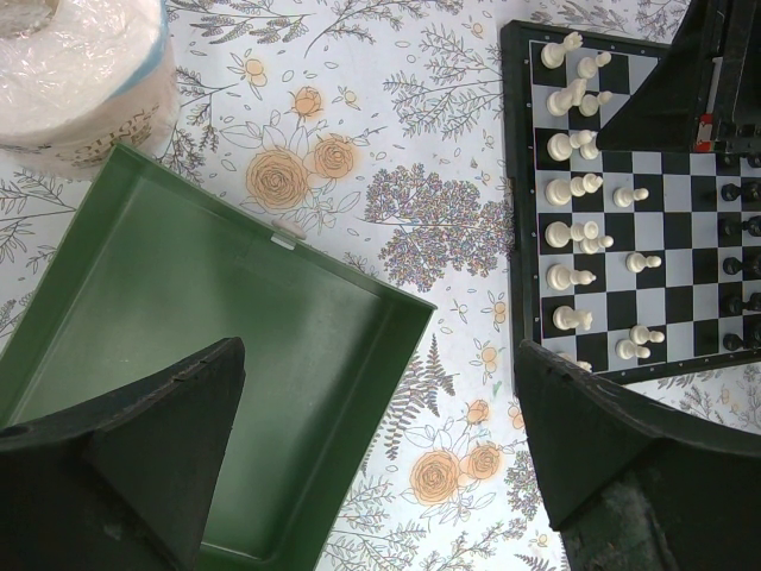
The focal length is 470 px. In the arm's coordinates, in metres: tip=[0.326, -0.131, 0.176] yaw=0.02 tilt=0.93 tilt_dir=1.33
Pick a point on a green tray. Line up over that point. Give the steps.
Green tray: pixel (162, 273)
Where the gripper would land: (295, 322)
Error right in the image ≈ -0.079 m
Error up in the image ≈ 0.031 m
Image right, in the arm's axes = (cos(yaw), sin(yaw)) = (cos(0.02), sin(0.02)) = (1.000, 0.020)
Image up, in the arm's axes = (-sin(yaw), cos(yaw)) = (-0.020, 1.000)
Move = error right × image right + error up × image up = -0.079 × (1.000, 0.020) + 0.031 × (-0.020, 1.000) = (-0.080, 0.029) m
New position = tip + move = (0.326, -0.131) + (-0.080, 0.029) = (0.246, -0.102) m
Length of the move = √((-0.080)² + 0.029²) = 0.085 m
Lined up to begin with (within 0.02 m)? 0.085 ≥ 0.02, so no
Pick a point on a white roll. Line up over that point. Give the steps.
White roll: pixel (86, 68)
Where the gripper would land: (295, 322)
Error right in the image ≈ -0.095 m
Error up in the image ≈ 0.100 m
Image right, in the arm's axes = (cos(yaw), sin(yaw)) = (cos(0.02), sin(0.02)) = (1.000, 0.020)
Image up, in the arm's axes = (-sin(yaw), cos(yaw)) = (-0.020, 1.000)
Move = error right × image right + error up × image up = -0.095 × (1.000, 0.020) + 0.100 × (-0.020, 1.000) = (-0.097, 0.098) m
New position = tip + move = (0.326, -0.131) + (-0.097, 0.098) = (0.229, -0.033) m
Length of the move = √((-0.097)² + 0.098²) = 0.138 m
Lined up to begin with (within 0.02 m)? 0.138 ≥ 0.02, so no
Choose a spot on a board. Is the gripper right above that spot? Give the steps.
Board: pixel (672, 297)
Where the gripper would land: (295, 322)
Error right in the image ≈ 0.316 m
Error up in the image ≈ 0.020 m
Image right, in the arm's axes = (cos(yaw), sin(yaw)) = (cos(0.02), sin(0.02)) = (1.000, 0.020)
Image up, in the arm's axes = (-sin(yaw), cos(yaw)) = (-0.020, 1.000)
Move = error right × image right + error up × image up = 0.316 × (1.000, 0.020) + 0.020 × (-0.020, 1.000) = (0.316, 0.026) m
New position = tip + move = (0.326, -0.131) + (0.316, 0.026) = (0.642, -0.105) m
Length of the move = √(0.316² + 0.026²) = 0.317 m
Lined up (within 0.02 m)? 0.317 ≥ 0.02, so no
